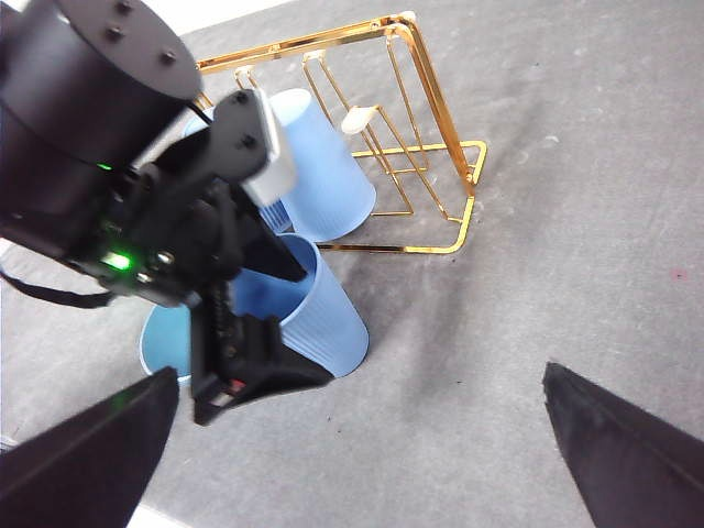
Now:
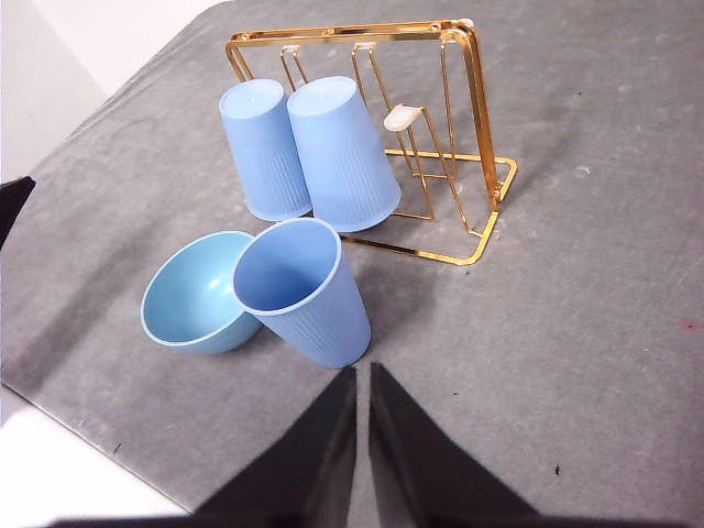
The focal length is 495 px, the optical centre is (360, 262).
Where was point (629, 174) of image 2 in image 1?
[597, 135]
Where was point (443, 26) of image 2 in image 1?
[384, 23]
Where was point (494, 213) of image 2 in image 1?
[470, 197]
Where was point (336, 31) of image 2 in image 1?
[281, 46]
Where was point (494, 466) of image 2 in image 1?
[507, 448]
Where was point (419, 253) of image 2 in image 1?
[403, 249]
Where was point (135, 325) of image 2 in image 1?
[140, 367]
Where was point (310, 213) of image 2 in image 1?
[291, 228]
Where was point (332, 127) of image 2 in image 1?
[293, 140]
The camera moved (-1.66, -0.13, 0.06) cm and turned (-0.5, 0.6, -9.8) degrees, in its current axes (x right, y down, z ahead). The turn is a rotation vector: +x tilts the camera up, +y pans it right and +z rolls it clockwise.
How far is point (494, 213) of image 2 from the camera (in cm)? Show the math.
Match in image 1: (470, 197)
Lens distortion: small
Corrected for the turn = (470, 197) rotated by (0.5, -0.6, 9.8) degrees = (475, 212)
Parallax in x = 475 - 494 = -19 px
Pixels from centre = 475 - 360 = 115 px
Depth = (focal length × move right - pixels from centre × move ahead) / parallax = (495 × (-1.66) - 115 × 0.06) / (-19) = (-821.7 - 6.9) / (-19) = -828.6 / (-19) = 43.6 cm
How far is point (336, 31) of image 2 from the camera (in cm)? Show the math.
Match in image 1: (281, 46)
Lens distortion: small
Corrected for the turn = (281, 46) rotated by (0.5, -0.6, 9.8) degrees = (314, 30)
Parallax in x = 314 - 336 = -22 px
Pixels from centre = 314 - 360 = -46 px
Depth = (focal length × move right - pixels from centre × move ahead) / parallax = (495 × (-1.66) - (-46) × 0.06) / (-22) = (-821.7 - (-2.76)) / (-22) = -818.94 / (-22) = 37.2 cm
